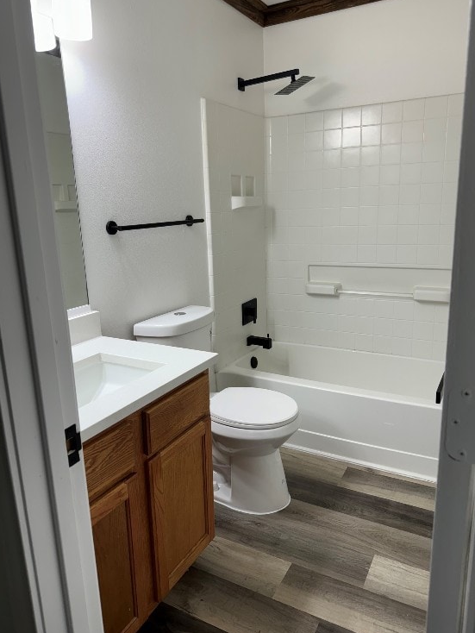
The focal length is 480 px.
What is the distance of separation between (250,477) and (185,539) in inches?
21.8

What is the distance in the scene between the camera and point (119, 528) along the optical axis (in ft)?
4.42

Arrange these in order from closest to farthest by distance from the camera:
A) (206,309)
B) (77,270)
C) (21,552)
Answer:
(21,552) → (77,270) → (206,309)

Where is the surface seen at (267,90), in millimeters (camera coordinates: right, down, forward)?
(194, -1453, 3070)

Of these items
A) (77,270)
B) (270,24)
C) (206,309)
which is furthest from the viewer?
(270,24)

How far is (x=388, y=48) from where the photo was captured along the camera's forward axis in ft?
8.86

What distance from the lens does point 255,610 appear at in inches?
65.7

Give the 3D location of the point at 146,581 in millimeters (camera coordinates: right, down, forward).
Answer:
(-278, 816, 1487)

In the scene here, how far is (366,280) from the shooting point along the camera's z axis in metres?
3.08

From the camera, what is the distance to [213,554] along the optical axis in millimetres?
1937

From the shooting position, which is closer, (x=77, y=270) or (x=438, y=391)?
(x=438, y=391)

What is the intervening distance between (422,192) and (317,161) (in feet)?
2.22

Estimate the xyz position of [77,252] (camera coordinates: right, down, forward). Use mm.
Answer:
(-623, -250, 1869)

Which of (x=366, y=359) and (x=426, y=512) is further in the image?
(x=366, y=359)

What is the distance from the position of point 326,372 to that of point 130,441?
6.96 ft

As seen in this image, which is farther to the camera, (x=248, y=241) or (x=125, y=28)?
(x=248, y=241)

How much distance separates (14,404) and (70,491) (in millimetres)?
233

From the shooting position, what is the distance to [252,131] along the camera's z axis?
3009mm

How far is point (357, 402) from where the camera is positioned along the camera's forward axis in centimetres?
250

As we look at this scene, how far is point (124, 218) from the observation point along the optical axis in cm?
209

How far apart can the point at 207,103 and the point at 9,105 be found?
1.95m

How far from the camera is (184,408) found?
5.16 feet

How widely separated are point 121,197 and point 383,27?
1.85 m
